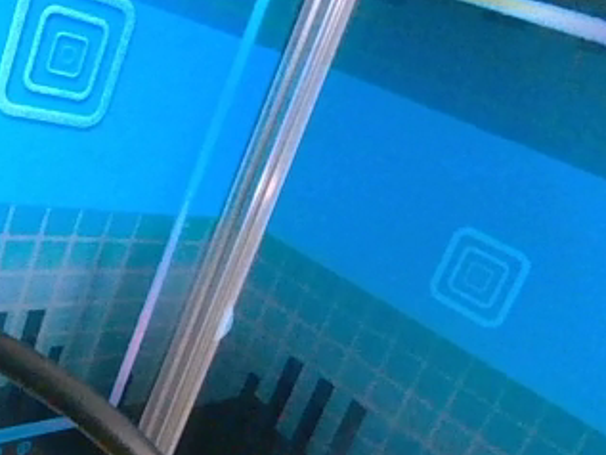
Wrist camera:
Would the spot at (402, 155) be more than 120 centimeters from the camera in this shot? no
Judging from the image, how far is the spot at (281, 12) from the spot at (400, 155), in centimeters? approx 18.6 centimeters
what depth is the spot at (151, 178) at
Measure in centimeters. Estimated at 72.0 centimeters.
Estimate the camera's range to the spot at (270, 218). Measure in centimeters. 83.0 centimeters or so.
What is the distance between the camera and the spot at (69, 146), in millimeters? I'd estimate 624 millimeters.
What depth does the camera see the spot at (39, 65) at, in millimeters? The depth is 566 millimeters.
